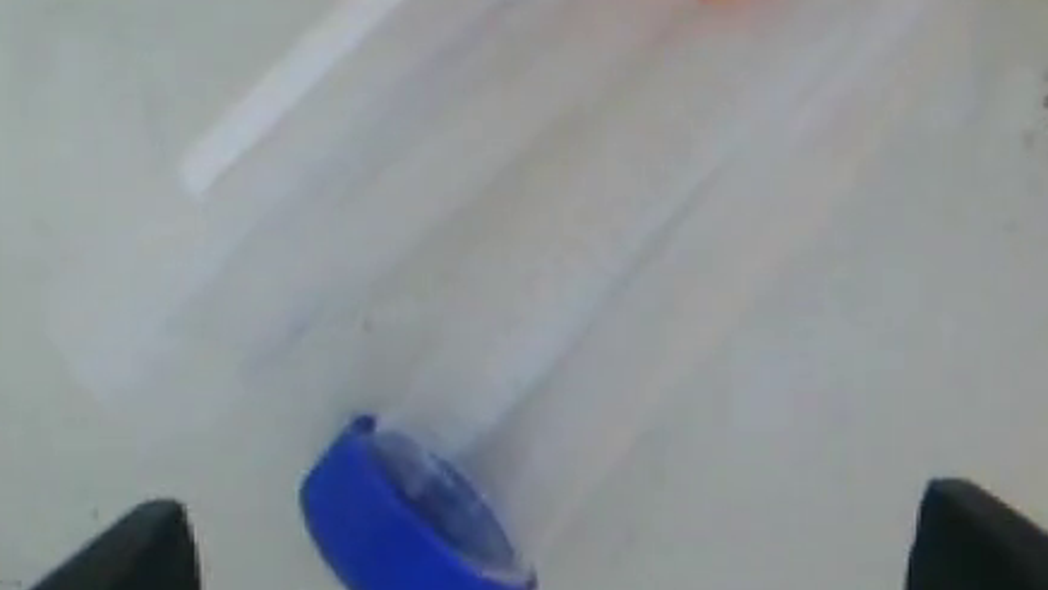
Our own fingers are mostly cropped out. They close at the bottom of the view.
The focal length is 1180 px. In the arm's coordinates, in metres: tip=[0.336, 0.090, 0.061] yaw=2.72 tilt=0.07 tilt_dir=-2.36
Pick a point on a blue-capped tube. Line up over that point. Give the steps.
Blue-capped tube: pixel (586, 360)
Spot straight below the gripper: (537, 364)
Offset right in the picture ≈ 0.007 m
Offset up in the picture ≈ 0.001 m
Picture right, in the arm's axes = (cos(yaw), sin(yaw)) = (cos(2.72), sin(2.72)) = (-0.912, 0.409)
Picture up, in the arm's axes = (-sin(yaw), cos(yaw)) = (-0.409, -0.912)
Move = offset right × picture right + offset up × picture up = 0.007 × (-0.912, 0.409) + 0.001 × (-0.409, -0.912) = (-0.007, 0.002) m
New position = tip + move = (0.336, 0.090) + (-0.007, 0.002) = (0.329, 0.092) m
Distance to move = √((-0.007)² + 0.002²) = 0.007 m
Lined up before moving (within 0.02 m)? 0.007 < 0.02, so yes
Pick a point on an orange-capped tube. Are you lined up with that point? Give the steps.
Orange-capped tube: pixel (512, 1)
Spot straight below the gripper: (537, 364)
Offset right in the picture ≈ -0.004 m
Offset up in the picture ≈ 0.053 m
Picture right, in the arm's axes = (cos(yaw), sin(yaw)) = (cos(2.72), sin(2.72)) = (-0.912, 0.409)
Picture up, in the arm's axes = (-sin(yaw), cos(yaw)) = (-0.409, -0.912)
Move = offset right × picture right + offset up × picture up = -0.004 × (-0.912, 0.409) + 0.053 × (-0.409, -0.912) = (-0.018, -0.050) m
New position = tip + move = (0.336, 0.090) + (-0.018, -0.050) = (0.318, 0.040) m
Distance to move = √((-0.018)² + (-0.050)²) = 0.053 m
Lined up (within 0.02 m)? 0.053 ≥ 0.02, so no
